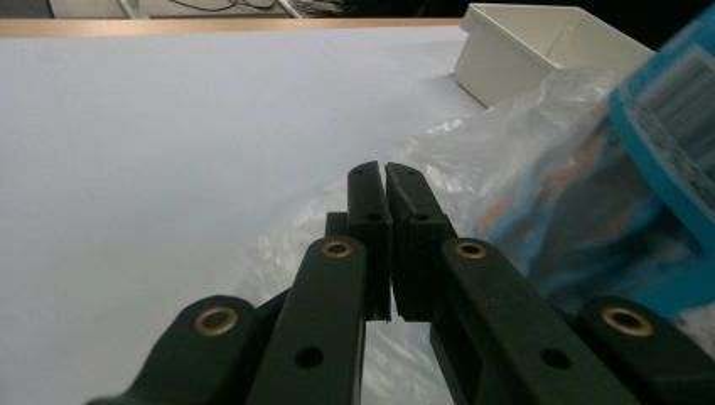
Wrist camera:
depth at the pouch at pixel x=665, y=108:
0.111 m
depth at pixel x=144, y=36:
0.323 m
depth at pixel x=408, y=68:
0.434 m
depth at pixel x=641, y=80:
0.124 m
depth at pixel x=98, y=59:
0.285 m
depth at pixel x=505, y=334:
0.052 m
